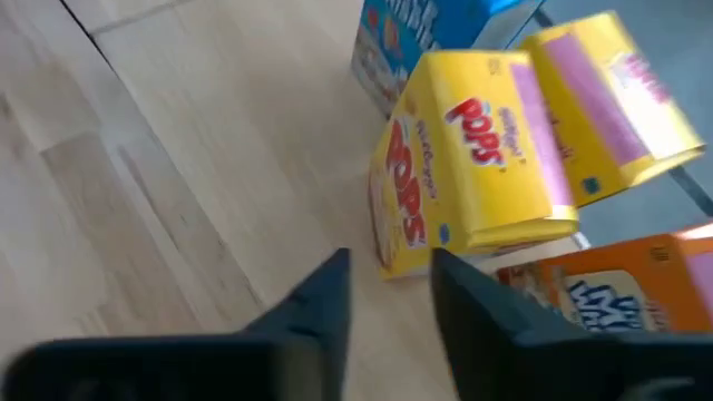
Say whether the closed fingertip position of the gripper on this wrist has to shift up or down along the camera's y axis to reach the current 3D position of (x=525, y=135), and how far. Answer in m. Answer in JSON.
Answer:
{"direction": "up", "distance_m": 0.040}

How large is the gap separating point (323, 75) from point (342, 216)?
107 mm

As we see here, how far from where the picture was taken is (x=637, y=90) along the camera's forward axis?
13.7 centimetres

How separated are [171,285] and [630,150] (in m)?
0.268

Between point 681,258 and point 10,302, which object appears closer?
point 681,258

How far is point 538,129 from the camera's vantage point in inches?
4.72

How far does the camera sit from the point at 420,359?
21.9cm

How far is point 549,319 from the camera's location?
0.065m

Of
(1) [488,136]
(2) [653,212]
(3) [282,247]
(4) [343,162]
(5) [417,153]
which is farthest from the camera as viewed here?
(2) [653,212]

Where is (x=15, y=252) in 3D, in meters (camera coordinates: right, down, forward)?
(-0.229, 0.033, 0.235)

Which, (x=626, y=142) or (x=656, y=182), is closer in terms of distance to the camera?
(x=626, y=142)

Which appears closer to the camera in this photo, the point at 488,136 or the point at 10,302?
the point at 488,136

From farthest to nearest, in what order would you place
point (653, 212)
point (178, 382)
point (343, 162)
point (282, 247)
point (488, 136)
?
point (653, 212) > point (343, 162) > point (282, 247) > point (488, 136) > point (178, 382)

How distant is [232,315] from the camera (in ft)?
0.812

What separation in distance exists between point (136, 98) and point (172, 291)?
13.0 cm

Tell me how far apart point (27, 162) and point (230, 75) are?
156 millimetres

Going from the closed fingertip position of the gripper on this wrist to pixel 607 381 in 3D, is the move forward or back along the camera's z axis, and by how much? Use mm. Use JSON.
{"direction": "back", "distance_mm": 70}

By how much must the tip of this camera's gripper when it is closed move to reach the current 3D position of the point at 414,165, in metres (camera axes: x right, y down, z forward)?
(0.010, -0.033, 0.034)

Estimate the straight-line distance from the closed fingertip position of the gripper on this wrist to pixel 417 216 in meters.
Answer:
0.039

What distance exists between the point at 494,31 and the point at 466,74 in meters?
0.056

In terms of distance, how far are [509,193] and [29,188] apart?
30.8 centimetres

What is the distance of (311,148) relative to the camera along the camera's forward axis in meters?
0.246

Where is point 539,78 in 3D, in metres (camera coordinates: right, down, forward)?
(0.071, -0.050, 0.146)

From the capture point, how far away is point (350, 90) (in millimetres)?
264

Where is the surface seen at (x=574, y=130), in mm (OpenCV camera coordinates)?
(83, -28, 141)

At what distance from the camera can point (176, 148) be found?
0.230m

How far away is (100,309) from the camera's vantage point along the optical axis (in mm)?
235
